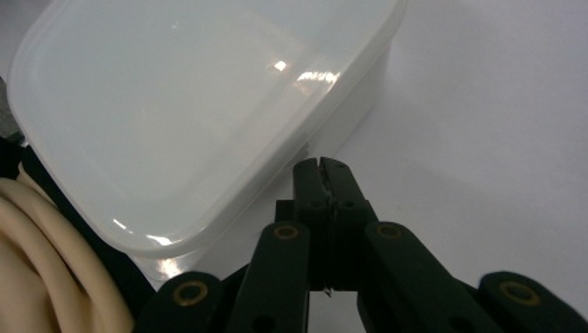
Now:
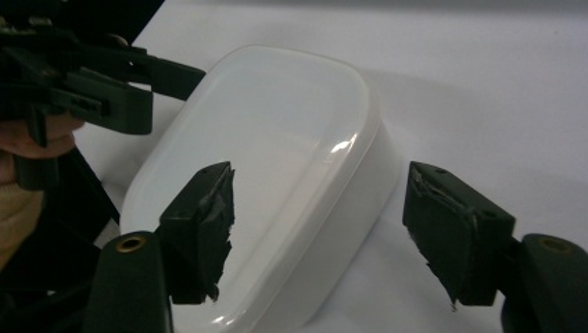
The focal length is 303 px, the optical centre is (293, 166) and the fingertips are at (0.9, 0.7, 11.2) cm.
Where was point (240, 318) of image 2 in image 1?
[195, 236]
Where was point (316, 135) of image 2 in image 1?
[307, 35]
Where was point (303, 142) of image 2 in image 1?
[286, 40]
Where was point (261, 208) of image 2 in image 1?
[221, 111]
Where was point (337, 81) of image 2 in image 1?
out of view
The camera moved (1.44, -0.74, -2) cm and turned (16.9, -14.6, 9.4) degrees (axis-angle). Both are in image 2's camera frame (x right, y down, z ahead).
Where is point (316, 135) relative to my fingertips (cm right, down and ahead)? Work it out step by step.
Same point in image 1: (307, 35)
Lens distortion: small
With the camera's turn undone = (307, 35) rotated by (-16.9, 14.6, -9.4) degrees = (369, 122)
Shift in x = 369 - 316 = 53 px
Pixels from centre = 369 - 293 = 76 px
Depth = (focal length * move right - pixels from centre * move ahead) / shift = (303 * 1.44 - 76 * (-2)) / 53 = (436.32 - (-152)) / 53 = 588.32 / 53 = 11.1 cm
Right of the camera = (x - centre x) * depth / focal length = (316 - 293) * 11.1 / 303 = 0.8 cm
Down from the camera = (y - centre y) * depth / focal length = (135 - 166) * 11.1 / 303 = -1.1 cm
Offset = (right, down, depth) - fingertips = (0.8, -1.1, 11.1) - (0.9, 0.7, 11.2) = (-0.1, -1.8, -0.1) cm
Would closing now pinch that exact spot? maybe
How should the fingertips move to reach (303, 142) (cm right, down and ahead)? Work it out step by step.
Same point in image 1: (286, 40)
Lens distortion: small
With the camera's turn undone = (286, 40) rotated by (-16.9, 14.6, -9.4) degrees = (350, 131)
Shift in x = 350 - 303 = 47 px
Pixels from centre = 350 - 293 = 57 px
Depth = (focal length * move right - pixels from centre * move ahead) / shift = (303 * 1.44 - 57 * (-2)) / 47 = (436.32 - (-114)) / 47 = 550.32 / 47 = 11.7 cm
Right of the camera = (x - centre x) * depth / focal length = (303 - 293) * 11.7 / 303 = 0.4 cm
Down from the camera = (y - centre y) * depth / focal length = (142 - 166) * 11.7 / 303 = -0.9 cm
Offset = (right, down, depth) - fingertips = (0.4, -0.9, 11.7) - (0.9, 0.7, 11.2) = (-0.5, -1.6, 0.5) cm
Would closing now pinch that exact spot? maybe
